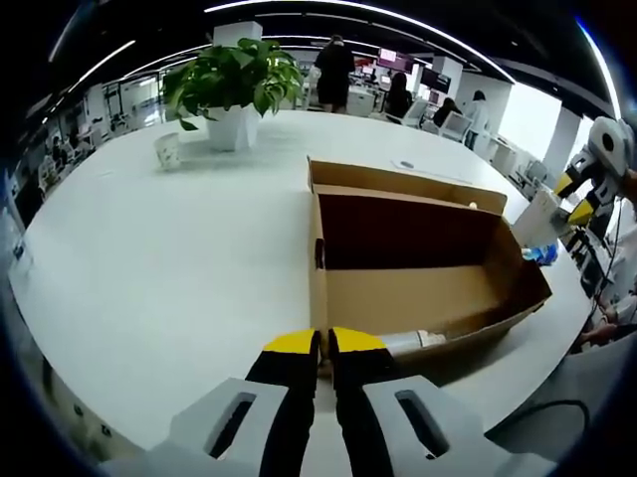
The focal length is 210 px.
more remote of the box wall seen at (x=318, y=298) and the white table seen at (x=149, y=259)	the white table
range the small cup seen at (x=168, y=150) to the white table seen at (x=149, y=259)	0.30 meters
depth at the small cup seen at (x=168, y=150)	0.36 meters
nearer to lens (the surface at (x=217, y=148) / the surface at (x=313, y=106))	the surface at (x=217, y=148)
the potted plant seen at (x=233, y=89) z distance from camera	0.34 meters
